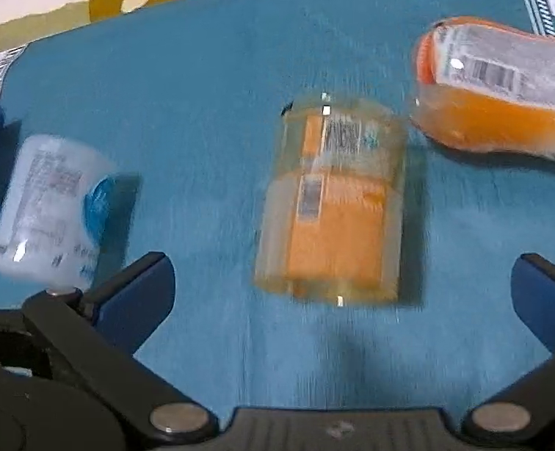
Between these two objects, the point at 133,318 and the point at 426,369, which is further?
the point at 426,369

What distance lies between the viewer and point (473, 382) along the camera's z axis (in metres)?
0.222

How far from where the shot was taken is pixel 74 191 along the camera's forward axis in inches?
10.81

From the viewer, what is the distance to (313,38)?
0.301 metres

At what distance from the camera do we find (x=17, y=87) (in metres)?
0.390

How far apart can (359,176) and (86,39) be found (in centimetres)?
27.1

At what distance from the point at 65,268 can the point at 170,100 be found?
0.123 metres

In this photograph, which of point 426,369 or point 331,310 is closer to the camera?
point 426,369

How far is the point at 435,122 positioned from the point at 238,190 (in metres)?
0.115

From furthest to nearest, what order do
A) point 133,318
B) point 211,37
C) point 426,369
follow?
point 211,37 → point 426,369 → point 133,318

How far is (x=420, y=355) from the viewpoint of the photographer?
9.22 inches

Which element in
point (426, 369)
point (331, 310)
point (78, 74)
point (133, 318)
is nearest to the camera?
point (133, 318)

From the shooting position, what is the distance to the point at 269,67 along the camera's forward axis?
307mm

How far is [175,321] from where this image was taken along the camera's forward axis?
0.283 m

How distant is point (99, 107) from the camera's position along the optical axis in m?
0.347

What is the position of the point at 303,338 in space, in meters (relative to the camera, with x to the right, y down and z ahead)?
(0.012, 0.054, 0.256)

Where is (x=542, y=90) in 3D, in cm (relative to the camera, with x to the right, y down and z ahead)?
(10.3, -5.0, 19.0)

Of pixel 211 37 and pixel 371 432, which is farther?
pixel 211 37

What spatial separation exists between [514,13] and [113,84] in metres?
0.258

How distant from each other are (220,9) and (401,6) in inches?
4.73

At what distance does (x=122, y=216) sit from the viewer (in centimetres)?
31.4

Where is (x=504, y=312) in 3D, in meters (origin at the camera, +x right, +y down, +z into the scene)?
(0.098, 0.041, 0.225)

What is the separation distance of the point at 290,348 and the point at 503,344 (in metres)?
0.098
